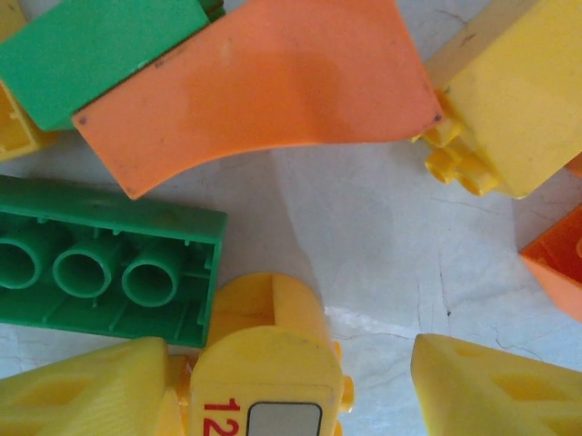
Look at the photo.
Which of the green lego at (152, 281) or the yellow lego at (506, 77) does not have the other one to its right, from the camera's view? The yellow lego.
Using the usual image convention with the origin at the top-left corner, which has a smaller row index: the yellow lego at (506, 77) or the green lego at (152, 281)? The yellow lego.
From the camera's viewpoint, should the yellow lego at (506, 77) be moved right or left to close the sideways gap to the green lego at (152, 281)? Left.
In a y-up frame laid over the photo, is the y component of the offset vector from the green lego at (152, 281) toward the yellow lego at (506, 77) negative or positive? Positive.
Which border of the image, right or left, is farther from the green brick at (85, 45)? Right.
